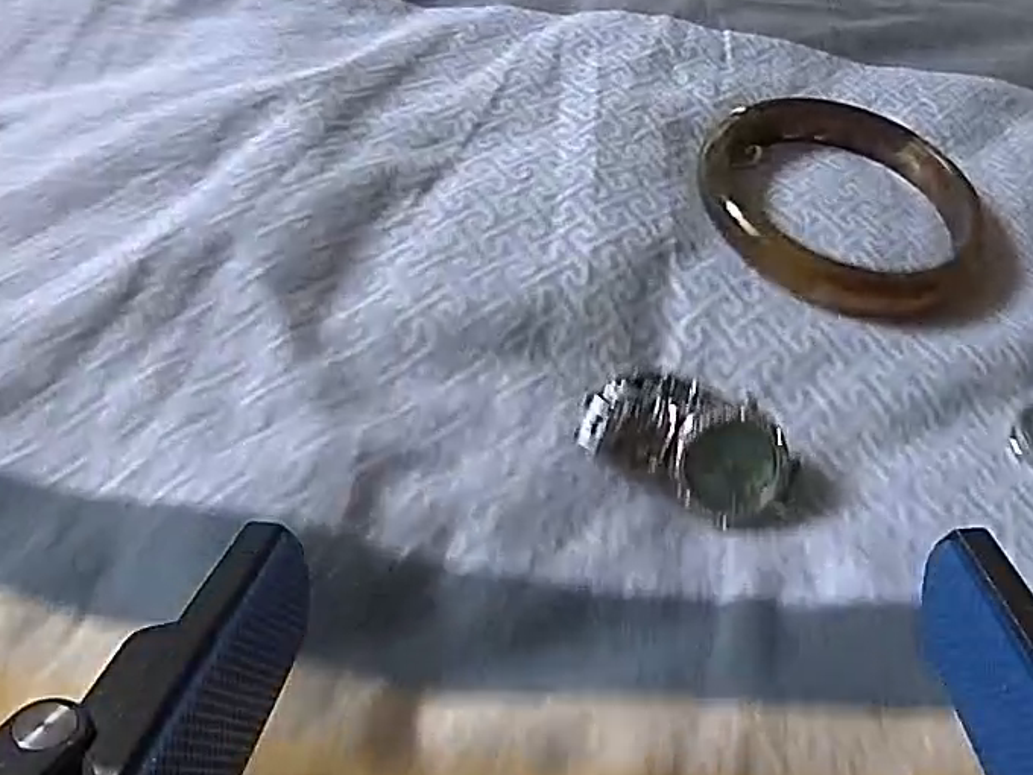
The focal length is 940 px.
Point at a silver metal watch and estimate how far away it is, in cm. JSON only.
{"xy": [684, 433], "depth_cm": 18.2}
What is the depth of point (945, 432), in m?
0.192
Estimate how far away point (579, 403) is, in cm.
18.3
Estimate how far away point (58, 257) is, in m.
0.180
